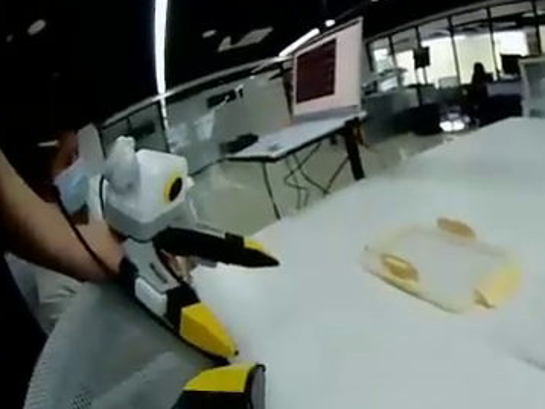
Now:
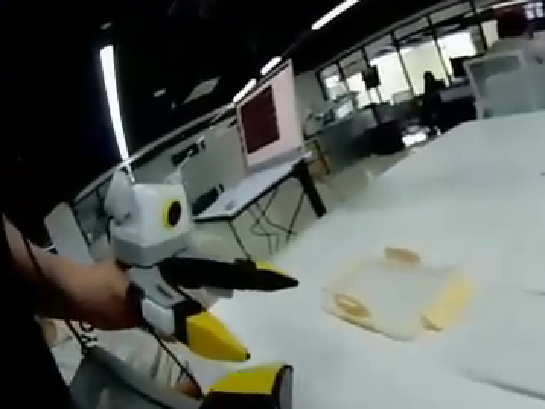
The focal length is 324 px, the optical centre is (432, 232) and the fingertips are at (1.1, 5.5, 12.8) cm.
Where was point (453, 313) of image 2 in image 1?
[505, 293]
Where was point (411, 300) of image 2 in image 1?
[464, 273]
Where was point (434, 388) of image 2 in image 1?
[482, 364]
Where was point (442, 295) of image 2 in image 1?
[496, 274]
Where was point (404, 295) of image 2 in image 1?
[456, 267]
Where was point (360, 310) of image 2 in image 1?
[409, 273]
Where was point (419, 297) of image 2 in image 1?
[473, 271]
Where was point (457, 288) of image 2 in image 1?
[509, 269]
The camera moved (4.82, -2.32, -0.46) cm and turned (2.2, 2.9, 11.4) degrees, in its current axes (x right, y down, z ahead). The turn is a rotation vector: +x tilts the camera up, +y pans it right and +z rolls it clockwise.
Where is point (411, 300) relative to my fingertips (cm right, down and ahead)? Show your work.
Same point in image 1: (464, 273)
Lens distortion: small
With the camera's turn undone = (464, 273) rotated by (-2.2, -2.9, -11.4) degrees = (456, 280)
Parallax in x = 456 - 411 = 45 px
Pixels from centre = 456 - 432 = 24 px
Depth = (focal length * move right - pixels from centre * move ahead) / parallax = (324 * 4.82 - 24 * (-0.46)) / 45 = (1561.68 - (-11.04)) / 45 = 1572.72 / 45 = 34.9 cm
Right of the camera: about -2.3 cm
Down from the camera: about 7.5 cm
From the fingertips = (right, down, depth) - fingertips = (-2.3, 7.5, 34.9) - (1.1, 5.5, 12.8) = (-3.4, 2.0, 22.1) cm
Between the fingers? no
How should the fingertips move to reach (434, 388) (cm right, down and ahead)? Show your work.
Same point in image 1: (482, 364)
Lens distortion: too large to triangulate
Depth: about 24.7 cm
Right of the camera: about 0.2 cm
Down from the camera: about 13.0 cm
From the fingertips = (right, down, depth) - fingertips = (0.2, 13.0, 24.7) - (1.1, 5.5, 12.8) = (-0.9, 7.5, 11.9) cm
Between the fingers? no
